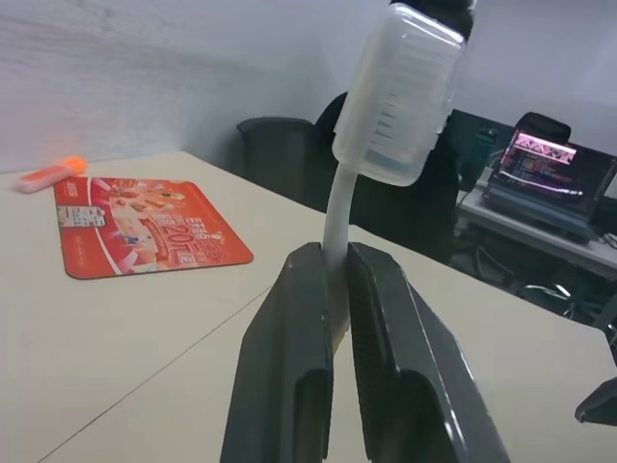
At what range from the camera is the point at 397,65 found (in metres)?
0.093

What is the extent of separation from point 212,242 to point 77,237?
0.162 meters

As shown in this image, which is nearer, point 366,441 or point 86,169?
point 366,441

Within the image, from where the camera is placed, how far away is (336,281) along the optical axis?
95 mm

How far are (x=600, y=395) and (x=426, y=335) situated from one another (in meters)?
0.237

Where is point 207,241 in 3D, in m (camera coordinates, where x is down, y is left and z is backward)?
(0.012, 0.138, -0.522)

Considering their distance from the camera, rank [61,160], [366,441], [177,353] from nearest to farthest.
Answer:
[366,441] < [177,353] < [61,160]

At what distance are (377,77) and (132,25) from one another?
2.408 ft

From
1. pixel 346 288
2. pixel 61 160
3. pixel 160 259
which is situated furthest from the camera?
pixel 61 160

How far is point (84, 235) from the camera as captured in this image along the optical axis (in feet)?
1.499

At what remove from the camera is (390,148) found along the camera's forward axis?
0.314 ft

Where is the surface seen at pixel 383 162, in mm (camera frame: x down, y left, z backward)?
(-18, -19, -96)

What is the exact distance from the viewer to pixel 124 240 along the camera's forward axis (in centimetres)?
47.0

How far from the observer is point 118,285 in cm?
39.2

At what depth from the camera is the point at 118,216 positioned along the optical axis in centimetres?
51.6

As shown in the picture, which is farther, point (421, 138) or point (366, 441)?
point (421, 138)

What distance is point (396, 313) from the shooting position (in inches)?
2.61

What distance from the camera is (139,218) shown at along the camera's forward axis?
1.735ft

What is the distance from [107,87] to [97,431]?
61.1 centimetres

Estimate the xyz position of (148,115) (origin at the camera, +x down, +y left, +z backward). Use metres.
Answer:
(-0.239, 0.323, -0.765)

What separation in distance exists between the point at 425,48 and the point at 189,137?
85.8 centimetres

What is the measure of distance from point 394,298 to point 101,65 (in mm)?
745

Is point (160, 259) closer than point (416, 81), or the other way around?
point (416, 81)
